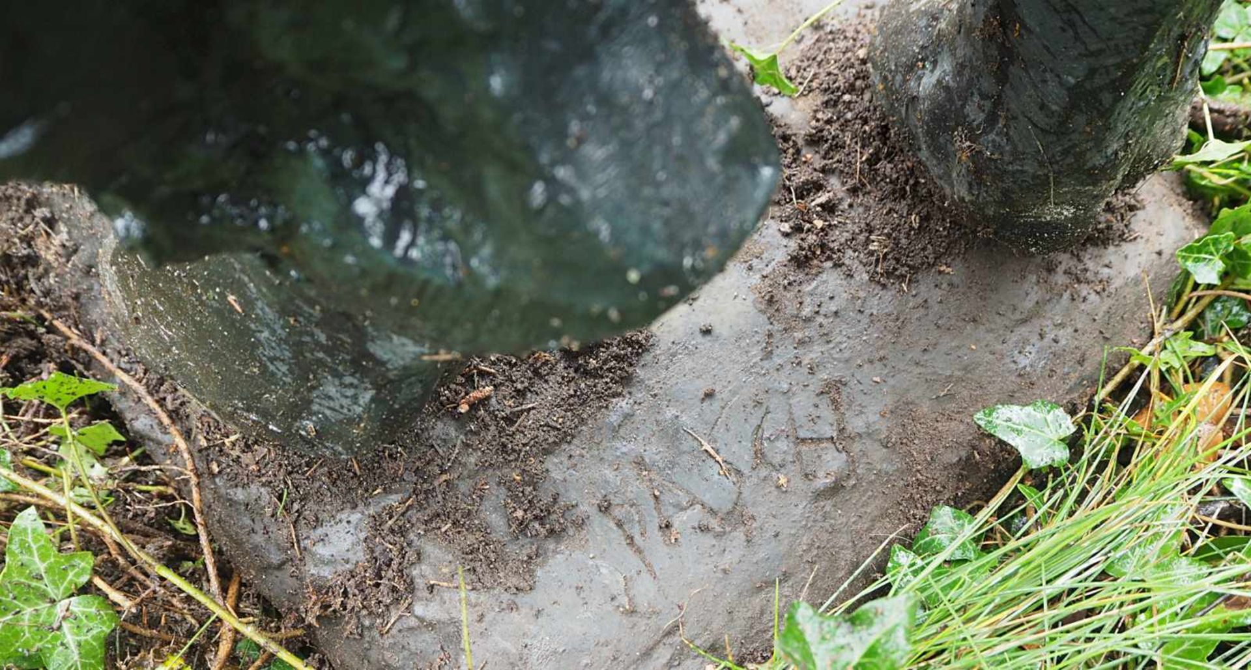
<question>I want to know how far the ivy stem located at (1158, 342) is from the camera.
1. 480 mm
2. 273 mm
3. 845 mm</question>
<answer>1</answer>
<question>Tell me the distance from the viewpoint to the small stick located at (172, 432).
1. 2093 mm
2. 1261 mm
3. 760 mm
4. 458 mm</question>
<answer>4</answer>
<question>Quick one: depth of point (215, 444)?
1. 1235 mm
2. 453 mm
3. 274 mm
4. 748 mm</question>
<answer>2</answer>
<question>Not the pixel distance, the real one: how far is the small stick located at (172, 432) from the ivy leaf located at (1031, 431)?
1. 167 mm
2. 118 mm
3. 236 mm
4. 335 mm</question>
<answer>4</answer>
